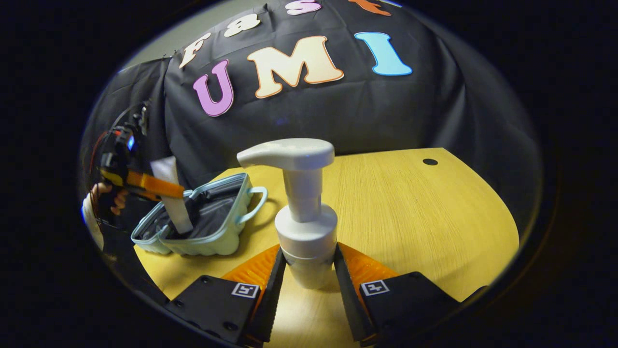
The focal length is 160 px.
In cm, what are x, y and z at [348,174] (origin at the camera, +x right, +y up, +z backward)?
(12.4, 1.5, -48.1)

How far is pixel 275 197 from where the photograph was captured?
1.493 feet

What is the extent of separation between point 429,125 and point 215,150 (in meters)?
1.061

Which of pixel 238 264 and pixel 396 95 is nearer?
pixel 238 264

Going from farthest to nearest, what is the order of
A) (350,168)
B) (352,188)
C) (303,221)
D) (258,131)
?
(258,131), (350,168), (352,188), (303,221)

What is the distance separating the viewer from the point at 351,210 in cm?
32.7

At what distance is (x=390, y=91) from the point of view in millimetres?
443

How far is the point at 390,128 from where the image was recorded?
527mm

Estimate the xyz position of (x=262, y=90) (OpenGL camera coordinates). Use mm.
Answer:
(-194, 414, -523)

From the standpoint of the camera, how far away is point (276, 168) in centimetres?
67.0

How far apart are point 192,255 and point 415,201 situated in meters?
0.572

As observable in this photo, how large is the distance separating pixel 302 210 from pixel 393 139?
612 mm

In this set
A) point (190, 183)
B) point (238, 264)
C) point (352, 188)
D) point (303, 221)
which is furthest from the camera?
point (190, 183)

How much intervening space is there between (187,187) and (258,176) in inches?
30.87

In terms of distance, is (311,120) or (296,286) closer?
(296,286)

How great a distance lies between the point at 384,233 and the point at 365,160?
0.364 metres

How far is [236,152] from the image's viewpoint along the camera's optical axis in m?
0.709

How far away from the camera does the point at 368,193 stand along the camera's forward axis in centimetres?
36.8

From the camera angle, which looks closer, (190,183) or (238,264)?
(238,264)

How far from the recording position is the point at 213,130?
2.139 feet

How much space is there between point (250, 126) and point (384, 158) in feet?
1.896

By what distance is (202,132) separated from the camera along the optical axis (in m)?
0.666

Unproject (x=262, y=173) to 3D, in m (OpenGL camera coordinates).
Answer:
(-0.204, 0.026, -0.656)
